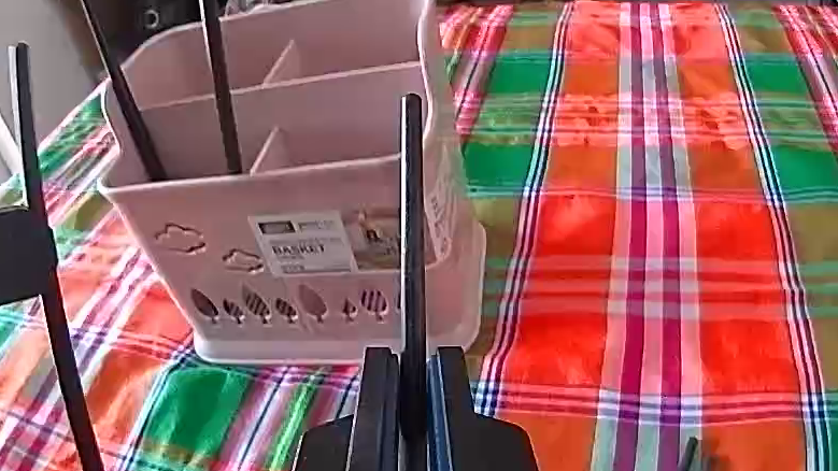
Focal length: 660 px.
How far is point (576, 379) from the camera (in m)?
0.263
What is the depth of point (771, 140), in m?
0.356
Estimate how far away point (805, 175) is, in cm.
32.4
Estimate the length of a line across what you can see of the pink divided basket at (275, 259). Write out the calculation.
Real size ≈ 17.1 cm
Edges: (255, 10), (320, 362)
Size in the image = √((320 − 255)² + (362 − 10)²) = 358 px
